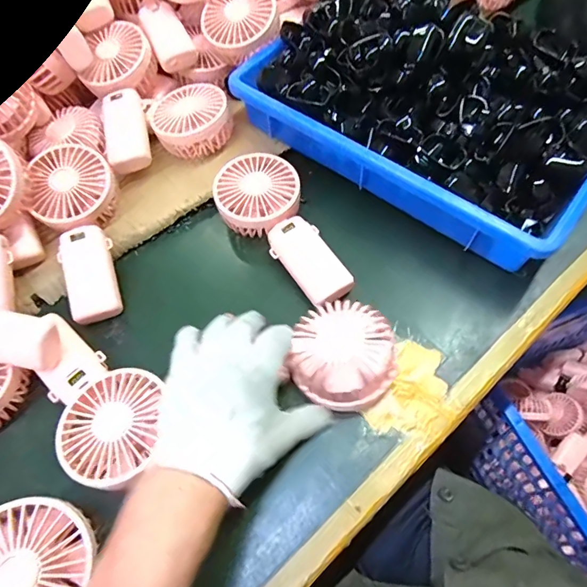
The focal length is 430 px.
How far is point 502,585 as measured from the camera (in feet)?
1.087

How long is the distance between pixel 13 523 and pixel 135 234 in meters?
0.273

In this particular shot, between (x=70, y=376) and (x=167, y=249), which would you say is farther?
(x=167, y=249)

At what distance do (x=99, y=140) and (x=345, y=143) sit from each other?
27.3 cm

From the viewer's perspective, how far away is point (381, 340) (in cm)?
33.3

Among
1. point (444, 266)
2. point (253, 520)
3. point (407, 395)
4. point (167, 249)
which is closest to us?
point (253, 520)

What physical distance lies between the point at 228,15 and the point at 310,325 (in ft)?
1.211

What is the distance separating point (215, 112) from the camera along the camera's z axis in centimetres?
46.1

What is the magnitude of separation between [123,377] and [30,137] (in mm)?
310

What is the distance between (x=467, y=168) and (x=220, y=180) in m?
0.246

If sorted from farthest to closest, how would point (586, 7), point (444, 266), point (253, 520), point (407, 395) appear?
point (586, 7) > point (444, 266) > point (407, 395) > point (253, 520)

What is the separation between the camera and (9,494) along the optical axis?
1.331ft

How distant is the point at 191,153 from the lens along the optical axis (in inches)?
18.56

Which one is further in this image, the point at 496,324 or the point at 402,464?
the point at 496,324

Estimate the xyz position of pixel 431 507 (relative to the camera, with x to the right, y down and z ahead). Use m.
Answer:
(0.135, 0.210, 0.417)

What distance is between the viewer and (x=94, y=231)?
0.421m

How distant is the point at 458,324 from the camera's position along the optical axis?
0.386m

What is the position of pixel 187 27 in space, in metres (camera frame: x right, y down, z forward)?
(-0.133, -0.334, 0.534)

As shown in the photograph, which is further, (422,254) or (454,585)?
(422,254)

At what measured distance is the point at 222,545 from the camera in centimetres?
32.0

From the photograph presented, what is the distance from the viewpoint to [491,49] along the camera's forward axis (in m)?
0.421

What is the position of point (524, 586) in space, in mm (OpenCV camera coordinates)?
(170, 216, 313)

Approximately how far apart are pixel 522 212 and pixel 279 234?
0.750 feet
